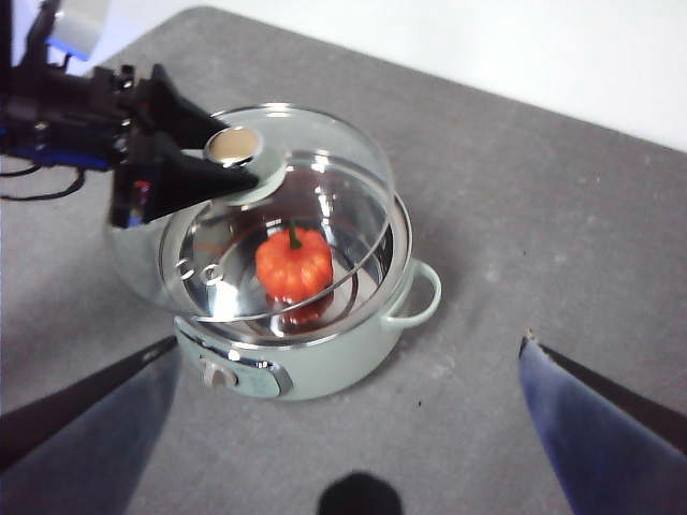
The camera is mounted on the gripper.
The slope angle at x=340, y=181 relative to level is 71°.
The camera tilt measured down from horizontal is 54°.
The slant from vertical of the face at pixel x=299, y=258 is 80°.
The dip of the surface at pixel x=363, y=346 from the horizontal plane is 87°.
